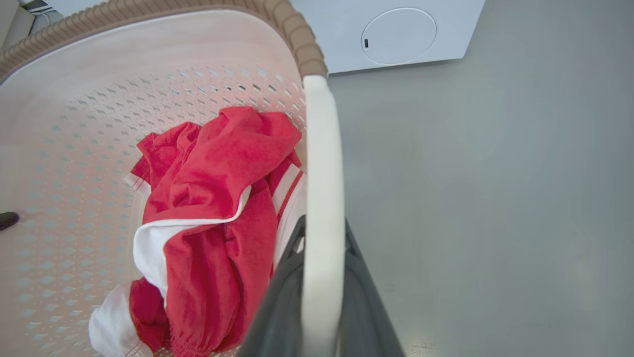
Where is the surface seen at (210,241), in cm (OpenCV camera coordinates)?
(-6.6, 3.9, 15.2)

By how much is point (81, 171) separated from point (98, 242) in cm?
6.1

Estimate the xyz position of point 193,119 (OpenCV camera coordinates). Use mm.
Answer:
(-95, -46, 187)

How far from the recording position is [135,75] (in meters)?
0.15

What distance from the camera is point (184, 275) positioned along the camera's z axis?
0.459ft

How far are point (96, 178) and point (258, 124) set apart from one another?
156 millimetres

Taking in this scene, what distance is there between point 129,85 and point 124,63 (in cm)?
2.3

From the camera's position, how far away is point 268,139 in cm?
15.2

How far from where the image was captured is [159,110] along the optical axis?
18.0 centimetres

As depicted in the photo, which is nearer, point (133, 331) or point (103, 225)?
point (133, 331)

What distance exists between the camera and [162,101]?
0.558ft

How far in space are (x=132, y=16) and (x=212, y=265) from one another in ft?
0.46

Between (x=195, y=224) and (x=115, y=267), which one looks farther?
(x=115, y=267)

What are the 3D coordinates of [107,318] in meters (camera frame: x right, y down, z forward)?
(-0.122, 0.082, 0.136)

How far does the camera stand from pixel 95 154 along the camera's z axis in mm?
194

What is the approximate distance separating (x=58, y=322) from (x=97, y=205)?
9.0 cm

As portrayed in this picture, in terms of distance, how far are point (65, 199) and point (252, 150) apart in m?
0.17

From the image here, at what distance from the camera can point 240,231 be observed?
15.3cm

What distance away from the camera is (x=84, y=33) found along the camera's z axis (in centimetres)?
11.3

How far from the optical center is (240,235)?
0.15 meters

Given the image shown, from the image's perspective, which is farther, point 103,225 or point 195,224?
point 103,225
